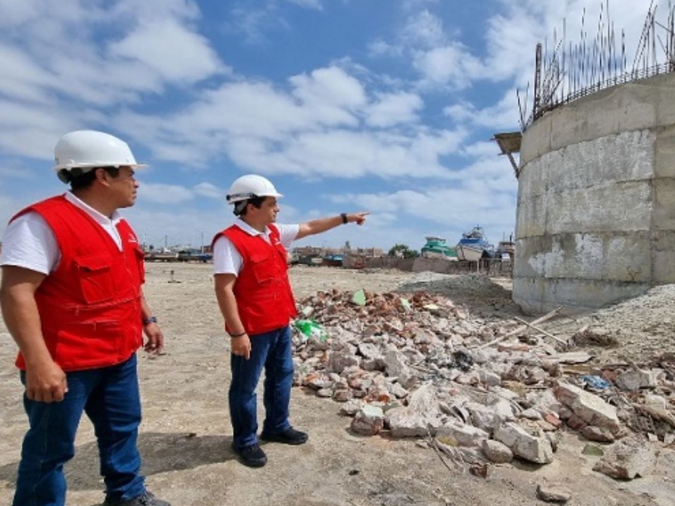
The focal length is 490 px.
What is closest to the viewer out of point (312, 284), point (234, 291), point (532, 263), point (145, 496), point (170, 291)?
point (145, 496)

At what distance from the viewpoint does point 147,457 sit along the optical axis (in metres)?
3.17

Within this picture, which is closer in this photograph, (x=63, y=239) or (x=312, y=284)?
(x=63, y=239)

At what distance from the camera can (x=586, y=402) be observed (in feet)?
12.4

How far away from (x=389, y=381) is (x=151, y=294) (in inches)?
464

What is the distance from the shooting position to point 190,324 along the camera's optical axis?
9049 mm

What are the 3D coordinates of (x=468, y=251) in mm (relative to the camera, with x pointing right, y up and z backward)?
(8584, 55, -31000)

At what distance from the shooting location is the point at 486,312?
974cm

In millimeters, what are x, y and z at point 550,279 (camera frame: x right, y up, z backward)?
(3938, -500, -8683)

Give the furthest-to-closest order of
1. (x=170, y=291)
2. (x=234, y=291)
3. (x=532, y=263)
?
(x=170, y=291) > (x=532, y=263) > (x=234, y=291)

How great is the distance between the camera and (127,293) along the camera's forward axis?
2221 mm

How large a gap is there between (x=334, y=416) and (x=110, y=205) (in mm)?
2572

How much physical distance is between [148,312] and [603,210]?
24.5 ft

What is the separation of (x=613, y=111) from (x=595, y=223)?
1873mm

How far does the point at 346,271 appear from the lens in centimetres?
3325

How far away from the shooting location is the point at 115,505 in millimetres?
2408

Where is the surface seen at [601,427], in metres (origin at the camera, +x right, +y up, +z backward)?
(2.07, -1.37, -3.61)

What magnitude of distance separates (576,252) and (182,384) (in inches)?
261

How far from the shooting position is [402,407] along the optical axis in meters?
3.88

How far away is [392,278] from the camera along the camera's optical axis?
25.6m

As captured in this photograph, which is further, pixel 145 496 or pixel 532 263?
pixel 532 263

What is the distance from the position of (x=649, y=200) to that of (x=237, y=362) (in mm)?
7019
